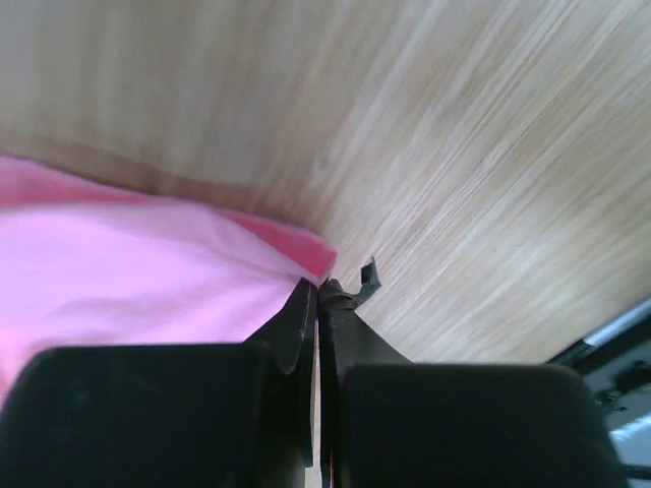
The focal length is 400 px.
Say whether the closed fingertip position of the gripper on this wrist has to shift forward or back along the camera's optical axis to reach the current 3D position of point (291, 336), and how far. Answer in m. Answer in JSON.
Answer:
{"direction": "back", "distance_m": 0.057}

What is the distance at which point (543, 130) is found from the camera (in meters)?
0.131

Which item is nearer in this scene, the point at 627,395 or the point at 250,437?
the point at 250,437

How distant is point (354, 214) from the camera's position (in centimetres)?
15.2

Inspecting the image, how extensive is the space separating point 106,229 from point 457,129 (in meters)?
0.127

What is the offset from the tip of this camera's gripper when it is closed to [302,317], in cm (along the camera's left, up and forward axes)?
(0.4, -0.2, -4.3)

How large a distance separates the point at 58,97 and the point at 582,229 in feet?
0.634

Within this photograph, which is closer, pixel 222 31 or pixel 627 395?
pixel 222 31

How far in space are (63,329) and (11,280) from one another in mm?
35

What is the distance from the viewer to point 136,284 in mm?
163

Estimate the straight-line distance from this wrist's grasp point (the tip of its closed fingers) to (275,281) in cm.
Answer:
2.3

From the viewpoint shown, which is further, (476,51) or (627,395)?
(627,395)

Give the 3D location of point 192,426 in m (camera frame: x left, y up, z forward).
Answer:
(0.010, -0.014, 0.031)

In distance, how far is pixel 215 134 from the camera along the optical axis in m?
0.129

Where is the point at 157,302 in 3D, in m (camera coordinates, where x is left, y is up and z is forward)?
(0.073, -0.025, 0.170)

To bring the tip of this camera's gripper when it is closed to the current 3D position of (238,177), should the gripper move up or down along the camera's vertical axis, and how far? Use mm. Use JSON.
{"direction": "up", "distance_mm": 41}

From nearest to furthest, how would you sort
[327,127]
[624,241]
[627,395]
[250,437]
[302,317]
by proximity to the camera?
[250,437]
[302,317]
[327,127]
[624,241]
[627,395]

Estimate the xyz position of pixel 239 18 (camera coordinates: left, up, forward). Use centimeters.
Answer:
(2.4, 6.1, 10.7)

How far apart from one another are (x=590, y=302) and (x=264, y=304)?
0.512 feet

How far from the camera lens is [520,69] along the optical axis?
4.65 inches

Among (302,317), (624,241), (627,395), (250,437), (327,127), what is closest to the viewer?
(250,437)

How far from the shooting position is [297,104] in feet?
0.404

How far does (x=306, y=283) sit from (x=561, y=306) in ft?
0.434

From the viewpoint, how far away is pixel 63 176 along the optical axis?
0.135 metres

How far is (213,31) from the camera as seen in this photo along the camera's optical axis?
109 mm

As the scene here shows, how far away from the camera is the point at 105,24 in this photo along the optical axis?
0.350 feet

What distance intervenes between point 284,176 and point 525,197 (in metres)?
0.090
